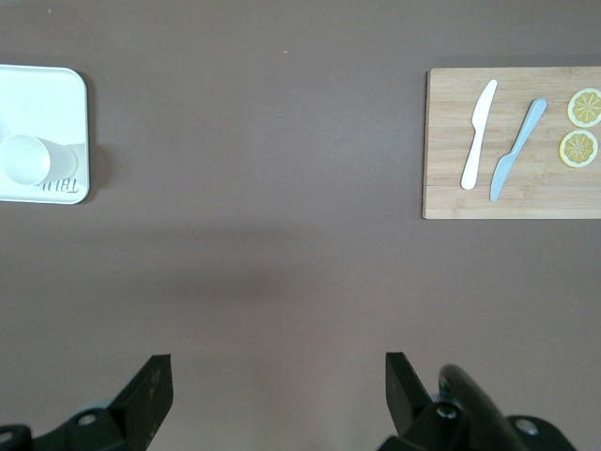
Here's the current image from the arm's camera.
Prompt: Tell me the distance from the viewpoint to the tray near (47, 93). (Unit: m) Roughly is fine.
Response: 0.59 m

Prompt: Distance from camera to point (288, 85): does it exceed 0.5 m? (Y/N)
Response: Y

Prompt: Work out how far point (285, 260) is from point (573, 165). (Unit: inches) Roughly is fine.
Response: 20 in

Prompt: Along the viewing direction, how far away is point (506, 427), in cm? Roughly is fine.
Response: 9 cm

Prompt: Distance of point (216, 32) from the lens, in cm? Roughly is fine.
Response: 58 cm

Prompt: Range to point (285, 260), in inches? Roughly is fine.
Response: 25 in

